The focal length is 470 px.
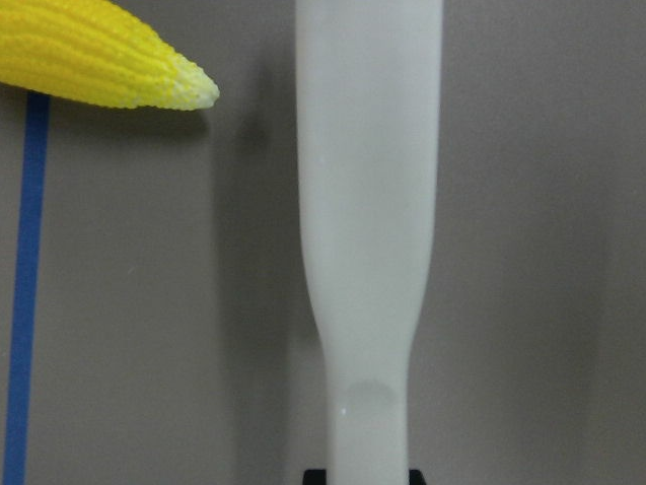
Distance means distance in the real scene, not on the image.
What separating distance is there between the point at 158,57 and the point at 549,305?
217 millimetres

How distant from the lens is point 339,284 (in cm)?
11.8

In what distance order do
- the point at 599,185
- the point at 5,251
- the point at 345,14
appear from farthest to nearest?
the point at 599,185, the point at 5,251, the point at 345,14

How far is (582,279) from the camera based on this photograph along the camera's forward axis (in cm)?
24.0

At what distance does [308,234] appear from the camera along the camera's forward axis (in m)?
0.120

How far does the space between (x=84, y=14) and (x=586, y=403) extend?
294mm

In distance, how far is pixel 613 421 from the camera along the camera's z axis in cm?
24.7

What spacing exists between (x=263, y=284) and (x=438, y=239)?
89mm

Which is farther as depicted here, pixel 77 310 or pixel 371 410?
pixel 77 310

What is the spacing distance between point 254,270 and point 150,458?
4.12 inches

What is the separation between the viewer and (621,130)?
0.237m

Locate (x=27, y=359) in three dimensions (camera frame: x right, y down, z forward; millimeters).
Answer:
(-139, 55, 221)

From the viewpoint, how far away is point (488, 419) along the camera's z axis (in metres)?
0.241

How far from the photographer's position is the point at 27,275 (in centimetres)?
21.9

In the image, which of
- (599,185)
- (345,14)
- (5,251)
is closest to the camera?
(345,14)

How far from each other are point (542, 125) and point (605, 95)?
1.45 inches

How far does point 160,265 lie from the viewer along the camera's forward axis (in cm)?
22.3

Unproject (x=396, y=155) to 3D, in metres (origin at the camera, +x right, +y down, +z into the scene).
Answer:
(0.018, -0.021, 0.113)

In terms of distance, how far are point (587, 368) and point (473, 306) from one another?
7.1 centimetres

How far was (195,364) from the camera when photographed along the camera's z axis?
228 millimetres

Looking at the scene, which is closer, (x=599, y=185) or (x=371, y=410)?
(x=371, y=410)

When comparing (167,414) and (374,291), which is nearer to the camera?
(374,291)

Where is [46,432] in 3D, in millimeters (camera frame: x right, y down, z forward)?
(-132, 91, 224)
